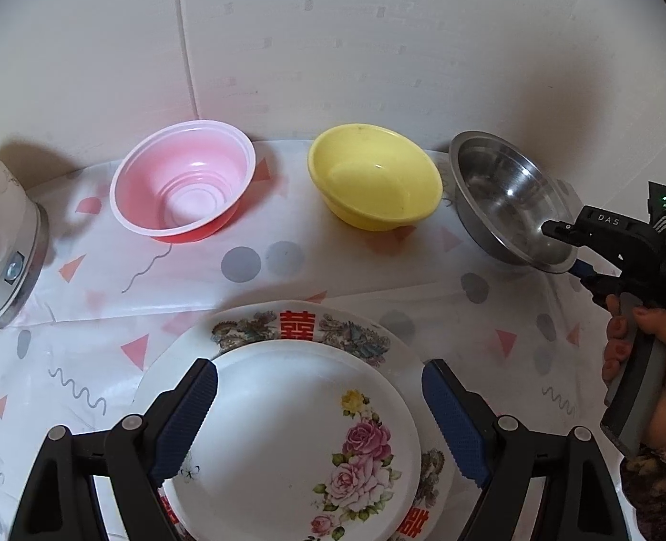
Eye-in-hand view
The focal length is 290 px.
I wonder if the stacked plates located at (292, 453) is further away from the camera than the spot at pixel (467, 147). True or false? false
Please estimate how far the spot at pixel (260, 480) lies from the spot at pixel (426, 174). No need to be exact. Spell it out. two hundred eighty millimetres
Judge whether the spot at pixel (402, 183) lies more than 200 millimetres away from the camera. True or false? true
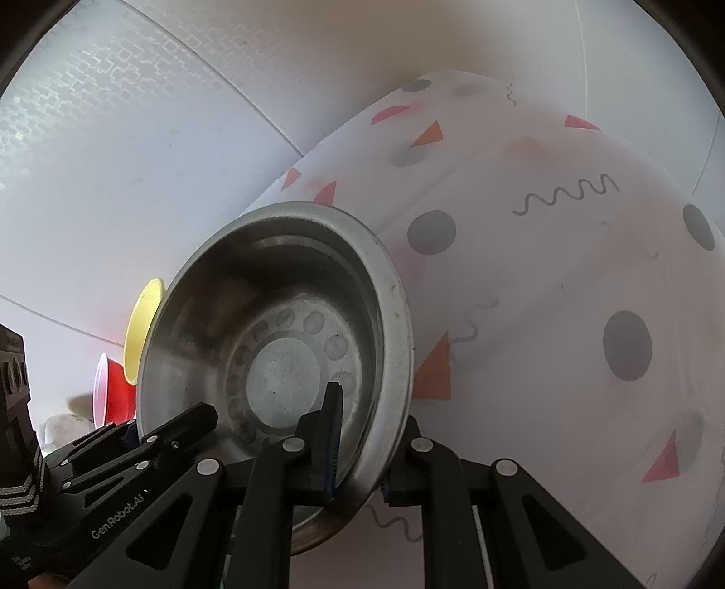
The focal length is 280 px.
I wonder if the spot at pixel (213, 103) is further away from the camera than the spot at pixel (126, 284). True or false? false
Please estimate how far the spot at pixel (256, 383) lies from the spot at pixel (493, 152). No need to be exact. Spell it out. two hundred seventy-six millimetres
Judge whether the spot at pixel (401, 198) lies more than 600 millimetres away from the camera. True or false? false
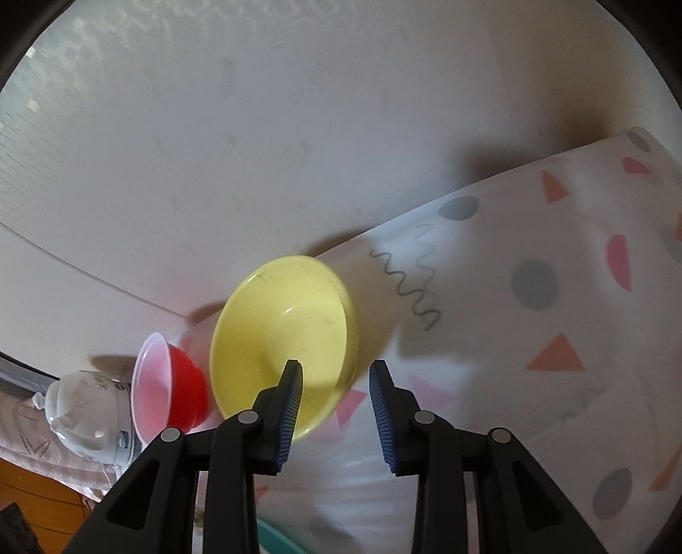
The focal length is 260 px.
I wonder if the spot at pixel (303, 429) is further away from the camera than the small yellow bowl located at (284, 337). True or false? false
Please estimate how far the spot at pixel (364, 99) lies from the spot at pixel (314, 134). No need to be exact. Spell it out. thirty-nine millimetres
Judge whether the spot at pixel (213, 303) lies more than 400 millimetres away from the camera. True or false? false
